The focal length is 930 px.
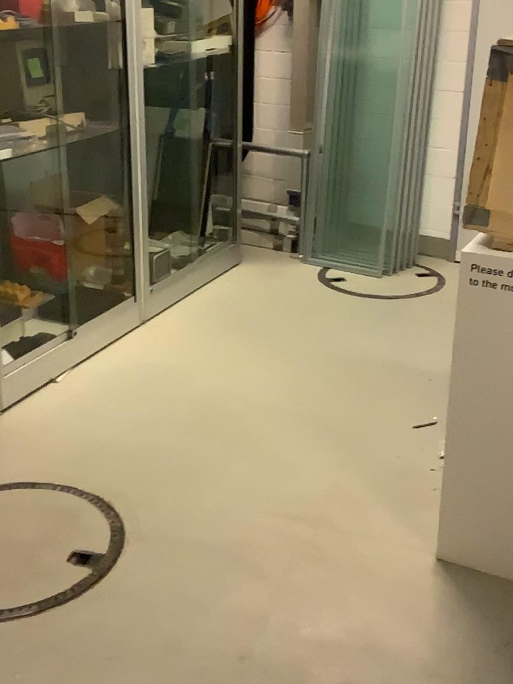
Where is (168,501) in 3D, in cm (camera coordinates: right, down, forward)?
(-27, 48, 282)

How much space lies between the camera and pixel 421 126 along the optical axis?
476 cm

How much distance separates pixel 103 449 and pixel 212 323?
1.17 meters

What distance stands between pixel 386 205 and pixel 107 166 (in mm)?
1551

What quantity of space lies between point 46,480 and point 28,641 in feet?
2.39

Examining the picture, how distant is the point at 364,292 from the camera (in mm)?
4506

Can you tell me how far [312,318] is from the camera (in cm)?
420

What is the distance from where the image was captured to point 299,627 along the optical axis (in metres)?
2.30

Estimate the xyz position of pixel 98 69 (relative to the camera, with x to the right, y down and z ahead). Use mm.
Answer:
(-675, -1164, 3901)

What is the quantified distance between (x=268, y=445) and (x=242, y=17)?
2380 millimetres

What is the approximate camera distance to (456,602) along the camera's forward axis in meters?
2.39

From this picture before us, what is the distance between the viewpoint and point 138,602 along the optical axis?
2380 millimetres

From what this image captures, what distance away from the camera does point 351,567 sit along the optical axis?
253 centimetres

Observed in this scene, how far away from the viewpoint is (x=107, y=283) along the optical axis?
13.4 feet

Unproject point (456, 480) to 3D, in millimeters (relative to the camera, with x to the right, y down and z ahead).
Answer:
(522, 359, 2465)

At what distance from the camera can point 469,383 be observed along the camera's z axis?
7.71ft
